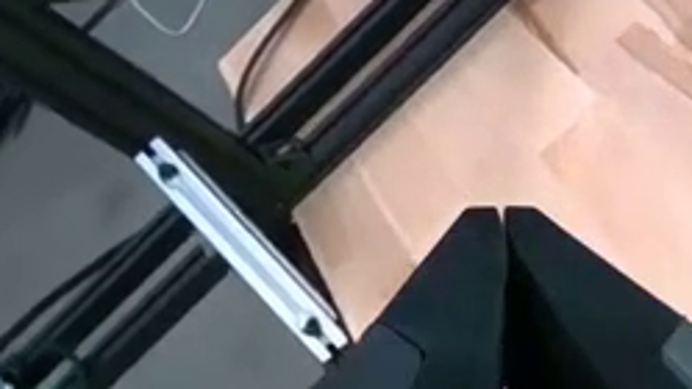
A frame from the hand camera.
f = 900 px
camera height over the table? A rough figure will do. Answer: 37 centimeters
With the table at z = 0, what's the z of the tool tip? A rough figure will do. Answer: 28 centimeters
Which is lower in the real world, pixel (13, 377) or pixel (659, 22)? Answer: pixel (659, 22)
